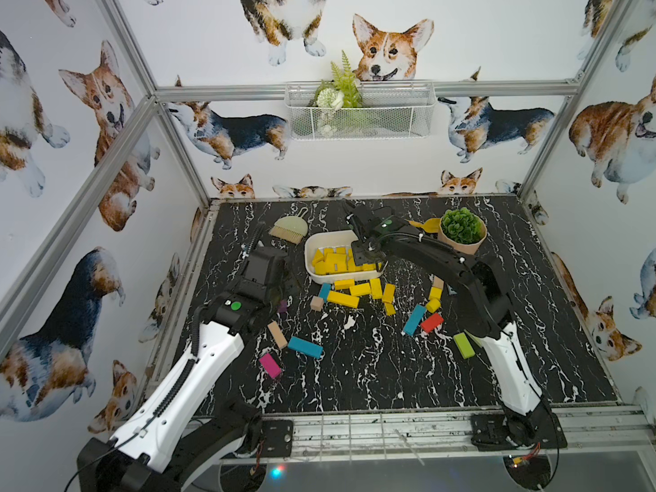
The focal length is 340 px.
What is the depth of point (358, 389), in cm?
82.3
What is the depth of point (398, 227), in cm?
72.4
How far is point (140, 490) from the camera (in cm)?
36.4
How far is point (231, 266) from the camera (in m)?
1.058
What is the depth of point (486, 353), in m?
0.629
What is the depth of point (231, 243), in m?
1.118
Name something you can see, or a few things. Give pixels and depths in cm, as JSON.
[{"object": "teal slanted block", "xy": [413, 319], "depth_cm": 92.9}, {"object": "teal long block", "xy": [308, 348], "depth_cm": 88.0}, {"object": "natural wood block", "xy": [279, 337], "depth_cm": 89.8}, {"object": "red block", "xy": [429, 325], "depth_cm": 92.5}, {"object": "magenta block", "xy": [267, 361], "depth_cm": 86.1}]
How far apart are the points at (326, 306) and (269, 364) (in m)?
0.214
